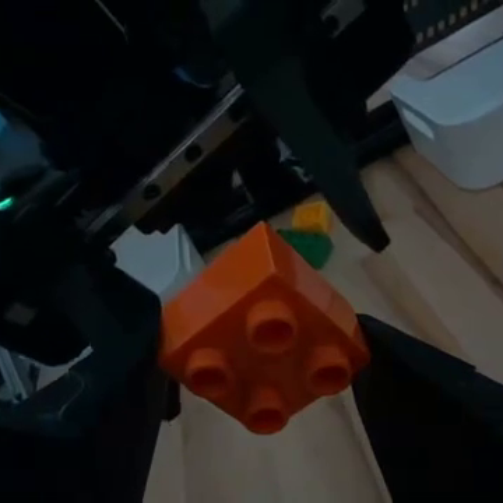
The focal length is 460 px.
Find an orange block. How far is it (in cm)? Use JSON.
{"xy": [187, 329], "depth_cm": 8.7}
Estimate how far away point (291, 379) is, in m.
0.089
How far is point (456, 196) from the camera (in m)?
0.424
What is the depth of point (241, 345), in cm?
8.6
